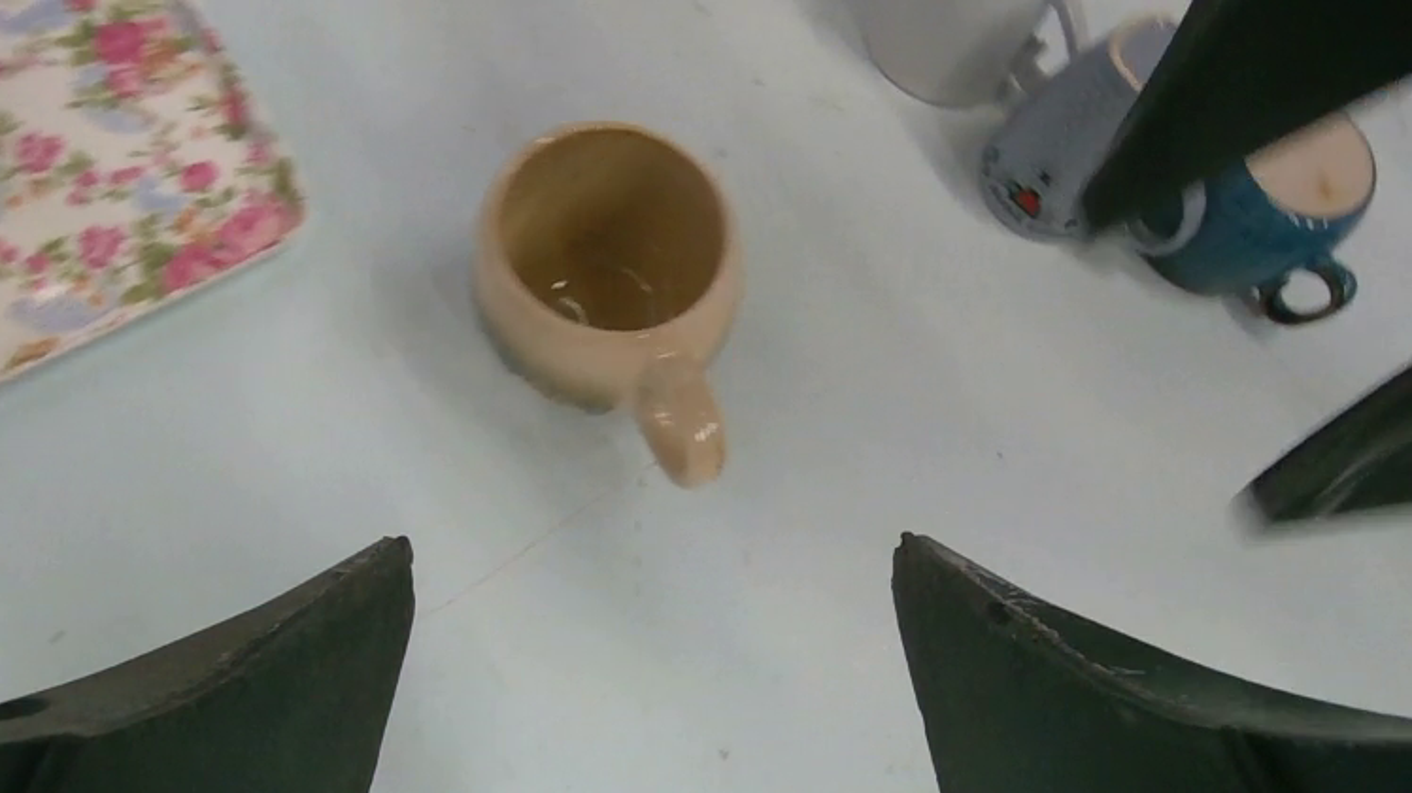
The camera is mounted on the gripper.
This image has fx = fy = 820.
Q: the tan mug, width
A: 30.2cm
B: 4.9cm
C: 16.4cm
D: 8.9cm
A: D: 8.9cm
Q: Work out how far the tan mug is from the camera's viewpoint.
A: 22.8cm
B: 36.1cm
A: B: 36.1cm
Q: The tan mug at column 608, row 287 to the floral tray at column 93, row 189, how far?
A: 48.5cm
B: 22.6cm
A: B: 22.6cm
Q: i need the depth for the floral tray
A: 70.1cm
B: 34.7cm
A: B: 34.7cm
